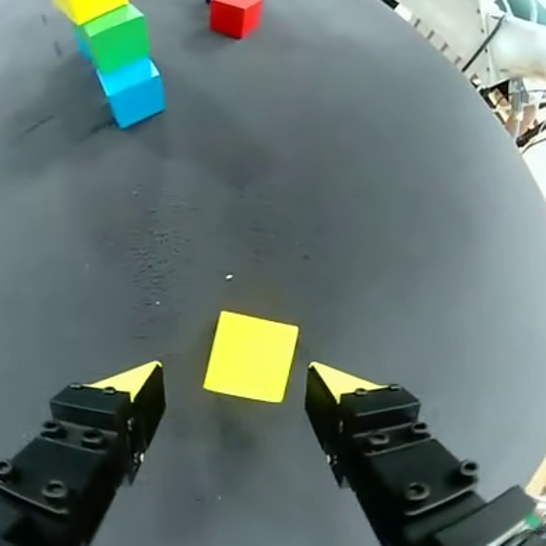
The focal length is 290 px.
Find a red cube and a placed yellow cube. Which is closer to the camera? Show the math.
Red cube: at (235, 13), depth ≈ 16.1 cm
Placed yellow cube: at (253, 348), depth ≈ 10.5 cm
Depths: 10.5 < 16.1
Answer: placed yellow cube
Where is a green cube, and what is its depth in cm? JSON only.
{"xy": [116, 37], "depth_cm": 11.0}
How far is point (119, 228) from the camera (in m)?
0.141
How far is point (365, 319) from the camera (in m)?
0.141
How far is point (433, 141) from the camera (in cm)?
17.7
